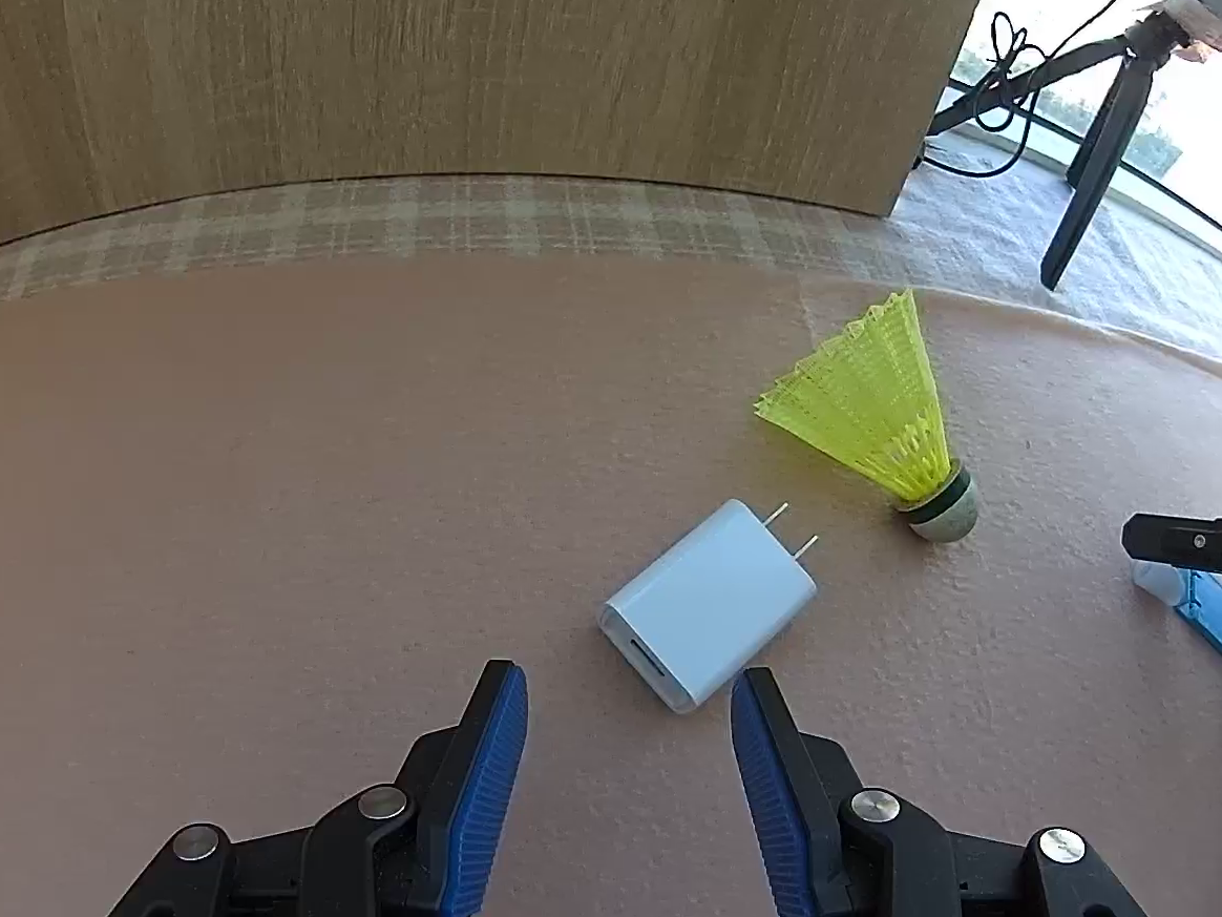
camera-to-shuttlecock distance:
17.4 cm
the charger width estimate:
3.4 cm
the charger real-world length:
5.0 cm
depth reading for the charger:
15.5 cm
